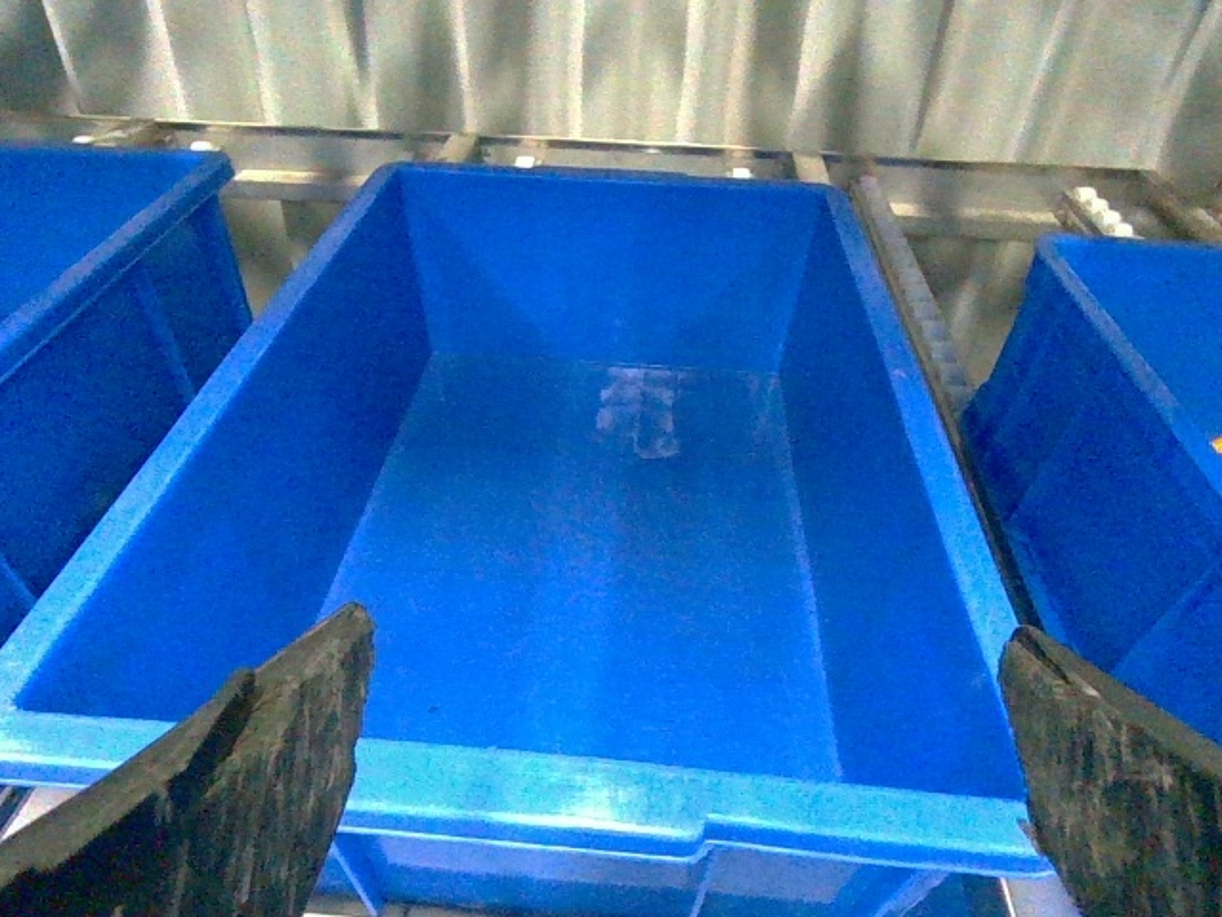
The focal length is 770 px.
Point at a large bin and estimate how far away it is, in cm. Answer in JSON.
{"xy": [604, 430], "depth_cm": 63.4}
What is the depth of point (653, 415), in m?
0.65
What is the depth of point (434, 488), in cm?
57.3
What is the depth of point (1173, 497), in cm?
36.5
